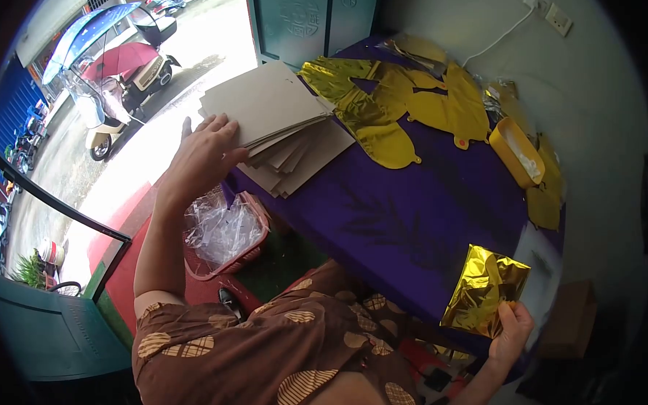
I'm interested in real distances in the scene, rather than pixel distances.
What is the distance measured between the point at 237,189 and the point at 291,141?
235 mm

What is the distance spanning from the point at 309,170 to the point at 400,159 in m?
0.18

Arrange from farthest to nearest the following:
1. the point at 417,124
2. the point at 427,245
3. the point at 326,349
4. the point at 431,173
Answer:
the point at 417,124 > the point at 431,173 > the point at 427,245 > the point at 326,349

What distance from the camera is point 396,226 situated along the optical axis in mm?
364

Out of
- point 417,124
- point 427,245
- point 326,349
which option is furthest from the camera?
point 417,124

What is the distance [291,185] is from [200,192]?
0.16m

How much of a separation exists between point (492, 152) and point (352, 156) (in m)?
0.40

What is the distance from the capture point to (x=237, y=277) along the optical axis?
3.539ft

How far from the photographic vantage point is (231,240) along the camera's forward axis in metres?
0.94

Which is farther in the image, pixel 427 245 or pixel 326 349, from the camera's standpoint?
pixel 427 245

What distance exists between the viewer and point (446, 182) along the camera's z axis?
1.291 ft

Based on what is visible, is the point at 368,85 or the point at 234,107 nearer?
the point at 234,107

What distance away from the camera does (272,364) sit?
0.547 feet

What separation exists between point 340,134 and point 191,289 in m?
1.11

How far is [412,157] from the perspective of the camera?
0.41 m

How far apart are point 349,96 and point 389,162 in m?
0.19

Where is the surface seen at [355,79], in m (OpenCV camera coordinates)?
(0.078, -0.303, 0.489)

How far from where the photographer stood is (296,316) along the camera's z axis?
27.7 centimetres

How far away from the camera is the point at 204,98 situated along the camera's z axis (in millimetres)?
357

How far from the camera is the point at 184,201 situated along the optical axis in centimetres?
22.9

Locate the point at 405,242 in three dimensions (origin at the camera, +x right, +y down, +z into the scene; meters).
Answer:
(0.139, 0.069, 0.360)

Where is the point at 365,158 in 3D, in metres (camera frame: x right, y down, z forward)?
(0.078, -0.081, 0.407)
